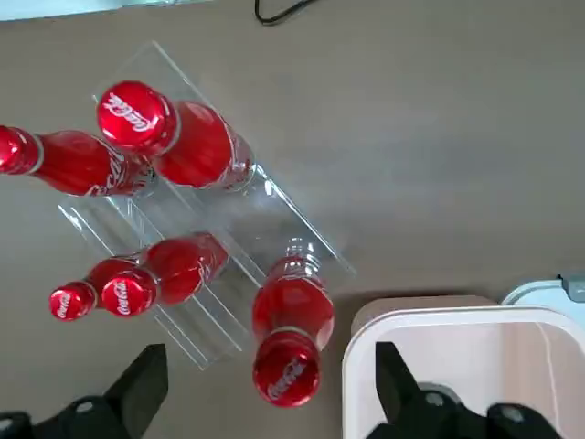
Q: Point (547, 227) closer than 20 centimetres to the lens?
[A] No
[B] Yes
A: A
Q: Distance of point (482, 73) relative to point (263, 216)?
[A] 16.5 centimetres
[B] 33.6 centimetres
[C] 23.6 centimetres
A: B
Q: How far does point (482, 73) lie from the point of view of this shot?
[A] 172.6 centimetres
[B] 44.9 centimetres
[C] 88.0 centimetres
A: B
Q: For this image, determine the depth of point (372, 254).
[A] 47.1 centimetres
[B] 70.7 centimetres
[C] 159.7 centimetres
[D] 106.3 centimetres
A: A
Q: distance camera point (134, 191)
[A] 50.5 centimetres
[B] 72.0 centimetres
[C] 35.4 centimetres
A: C
